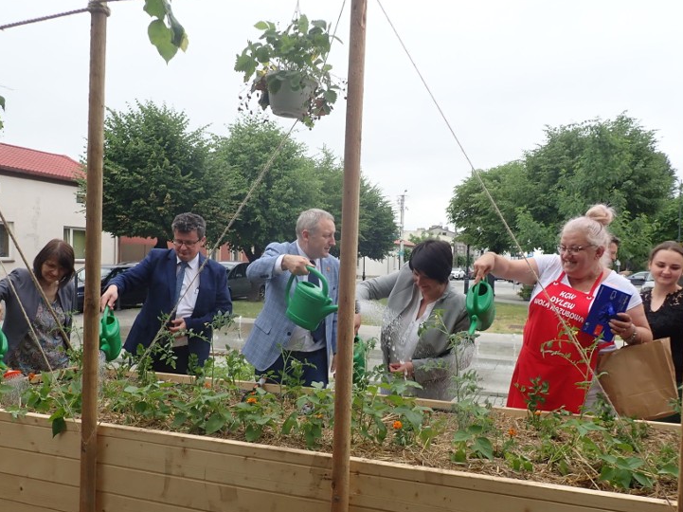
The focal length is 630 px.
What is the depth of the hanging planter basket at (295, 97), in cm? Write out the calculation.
Opposite edges: (267, 87), (316, 87)
Real span ~ 15.9 cm
Span in pixels = 316 - 267 = 49 px
Depth = focal length * real span / span in pixels = 630 * 15.9 / 49 = 204.4 cm
